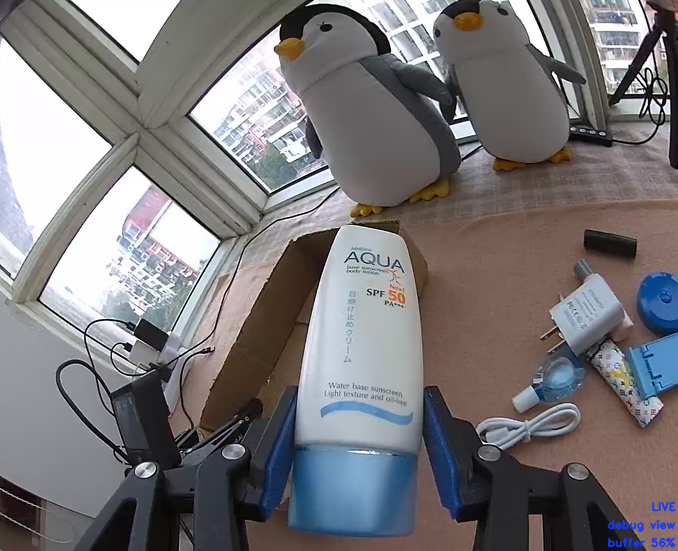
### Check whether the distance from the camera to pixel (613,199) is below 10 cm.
no

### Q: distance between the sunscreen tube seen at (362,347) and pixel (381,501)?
5.3 cm

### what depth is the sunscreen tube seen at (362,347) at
10.6 cm

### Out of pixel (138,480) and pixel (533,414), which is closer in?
pixel (138,480)

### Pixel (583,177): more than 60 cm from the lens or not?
no

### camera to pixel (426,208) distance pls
37.3 cm

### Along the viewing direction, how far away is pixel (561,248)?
22.3 cm

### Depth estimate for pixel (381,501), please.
7.4 cm

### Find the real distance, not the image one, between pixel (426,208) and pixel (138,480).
38.3 cm

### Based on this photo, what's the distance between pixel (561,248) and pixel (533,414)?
15.0 cm

